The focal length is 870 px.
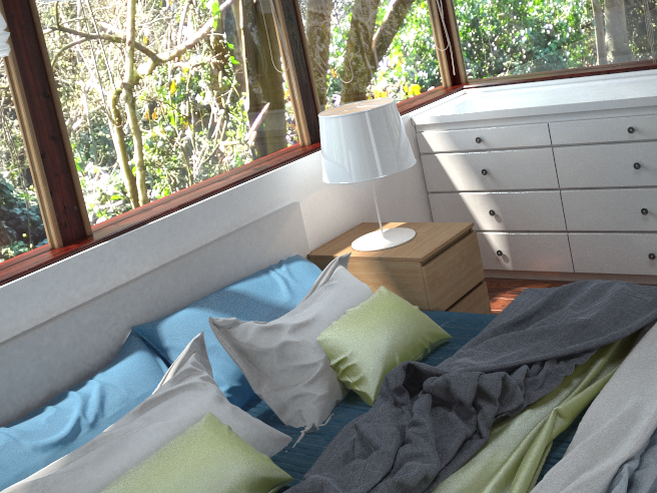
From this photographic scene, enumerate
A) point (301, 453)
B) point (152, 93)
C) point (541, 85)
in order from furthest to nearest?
point (541, 85), point (152, 93), point (301, 453)

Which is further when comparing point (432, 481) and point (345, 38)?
point (345, 38)

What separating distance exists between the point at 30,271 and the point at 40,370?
1.01 ft

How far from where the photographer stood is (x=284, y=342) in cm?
292

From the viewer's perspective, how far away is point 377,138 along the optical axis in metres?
3.50

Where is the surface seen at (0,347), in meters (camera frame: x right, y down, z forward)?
(-0.98, 0.29, 2.77)

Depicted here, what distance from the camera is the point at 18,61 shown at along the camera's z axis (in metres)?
2.93

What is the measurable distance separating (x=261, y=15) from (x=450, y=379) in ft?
6.74

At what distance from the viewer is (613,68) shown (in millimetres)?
4388

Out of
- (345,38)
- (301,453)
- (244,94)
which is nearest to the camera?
(301,453)

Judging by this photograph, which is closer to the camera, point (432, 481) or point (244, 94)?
point (432, 481)

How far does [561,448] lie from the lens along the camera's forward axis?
2391mm

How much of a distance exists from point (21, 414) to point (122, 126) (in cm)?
105

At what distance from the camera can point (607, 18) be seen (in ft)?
14.3

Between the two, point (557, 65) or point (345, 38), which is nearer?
point (345, 38)

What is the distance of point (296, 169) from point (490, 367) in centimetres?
156

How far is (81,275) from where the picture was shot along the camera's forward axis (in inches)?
119

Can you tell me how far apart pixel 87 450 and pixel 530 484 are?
1170 mm

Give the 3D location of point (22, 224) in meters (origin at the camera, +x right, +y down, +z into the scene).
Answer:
(-1.02, -0.08, 2.99)

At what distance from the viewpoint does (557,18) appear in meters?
4.54

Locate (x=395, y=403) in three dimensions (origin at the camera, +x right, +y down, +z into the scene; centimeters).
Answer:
(19, 43, 254)

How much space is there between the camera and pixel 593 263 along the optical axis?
13.6 feet

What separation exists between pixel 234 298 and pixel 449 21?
2451 mm
